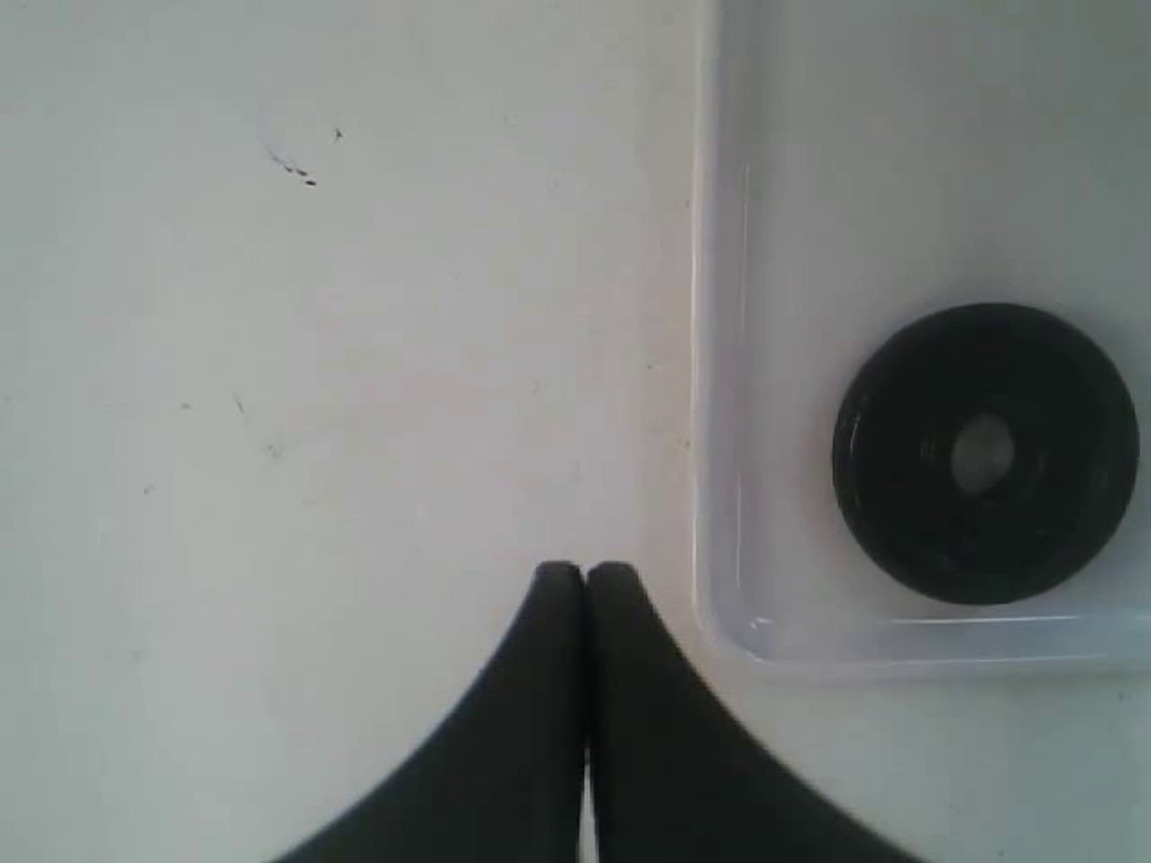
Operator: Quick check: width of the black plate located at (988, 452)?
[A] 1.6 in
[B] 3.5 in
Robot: B
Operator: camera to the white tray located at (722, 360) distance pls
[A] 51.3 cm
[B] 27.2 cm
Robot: B
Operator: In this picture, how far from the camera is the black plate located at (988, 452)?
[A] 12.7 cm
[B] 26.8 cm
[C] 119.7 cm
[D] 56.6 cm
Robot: B
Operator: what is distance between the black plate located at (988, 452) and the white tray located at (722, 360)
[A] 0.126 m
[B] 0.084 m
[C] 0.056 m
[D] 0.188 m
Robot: B
